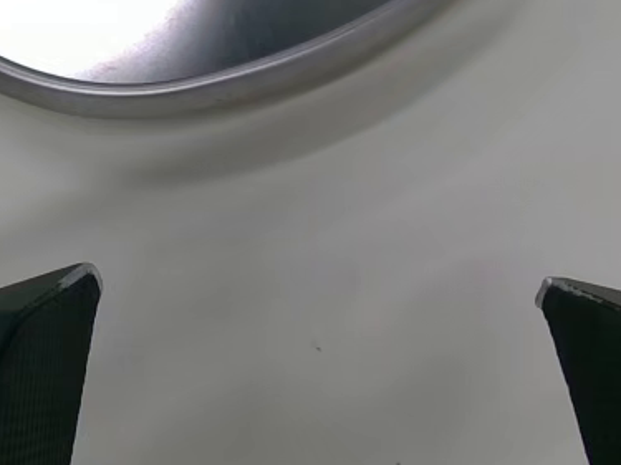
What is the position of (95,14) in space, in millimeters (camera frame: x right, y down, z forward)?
(-52, -52, 152)

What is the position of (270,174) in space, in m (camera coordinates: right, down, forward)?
(-0.009, -0.013, 0.150)

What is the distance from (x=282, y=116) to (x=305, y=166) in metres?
0.013

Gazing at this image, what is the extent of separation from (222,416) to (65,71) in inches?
3.43

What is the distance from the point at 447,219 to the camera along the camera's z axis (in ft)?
0.491

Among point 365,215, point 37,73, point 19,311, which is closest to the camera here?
point 19,311

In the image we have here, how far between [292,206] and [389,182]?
0.077 ft

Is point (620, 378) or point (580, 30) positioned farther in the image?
point (580, 30)

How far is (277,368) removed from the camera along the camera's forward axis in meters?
0.136

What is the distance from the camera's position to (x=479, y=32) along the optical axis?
16.0 centimetres

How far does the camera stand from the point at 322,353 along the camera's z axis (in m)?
0.138

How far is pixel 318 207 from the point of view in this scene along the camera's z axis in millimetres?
149

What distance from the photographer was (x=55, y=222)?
14.3 centimetres

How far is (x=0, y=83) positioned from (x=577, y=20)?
13.4cm

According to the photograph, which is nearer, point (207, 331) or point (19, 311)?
point (19, 311)

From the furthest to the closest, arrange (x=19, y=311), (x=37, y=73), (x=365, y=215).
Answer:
1. (x=365, y=215)
2. (x=37, y=73)
3. (x=19, y=311)

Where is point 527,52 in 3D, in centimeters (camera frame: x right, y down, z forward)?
(5.2, -4.4, 16.0)

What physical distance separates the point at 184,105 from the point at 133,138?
0.024 metres

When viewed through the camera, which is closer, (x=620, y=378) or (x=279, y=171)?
(x=620, y=378)

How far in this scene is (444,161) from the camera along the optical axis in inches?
6.04

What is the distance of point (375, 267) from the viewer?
146 millimetres

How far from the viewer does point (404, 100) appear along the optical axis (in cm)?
15.6

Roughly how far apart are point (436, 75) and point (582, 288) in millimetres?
77
